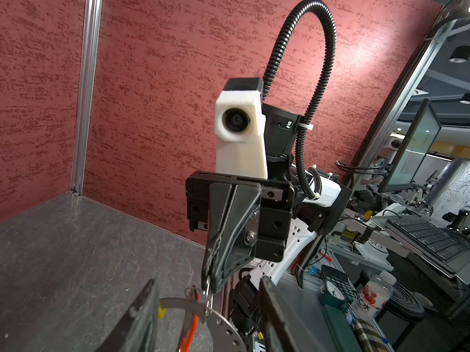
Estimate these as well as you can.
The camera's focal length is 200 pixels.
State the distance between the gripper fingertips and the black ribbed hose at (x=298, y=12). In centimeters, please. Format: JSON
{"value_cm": 18.9}

